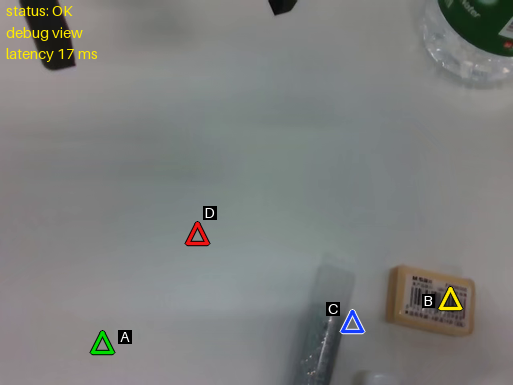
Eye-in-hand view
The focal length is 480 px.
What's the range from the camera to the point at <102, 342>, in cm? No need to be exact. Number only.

18

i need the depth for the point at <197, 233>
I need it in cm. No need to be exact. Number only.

20

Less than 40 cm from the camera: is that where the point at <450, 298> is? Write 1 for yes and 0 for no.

1

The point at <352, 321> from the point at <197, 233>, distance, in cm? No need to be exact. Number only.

7

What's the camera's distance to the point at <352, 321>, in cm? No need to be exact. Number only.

19

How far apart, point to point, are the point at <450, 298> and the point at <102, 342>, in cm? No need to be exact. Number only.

13

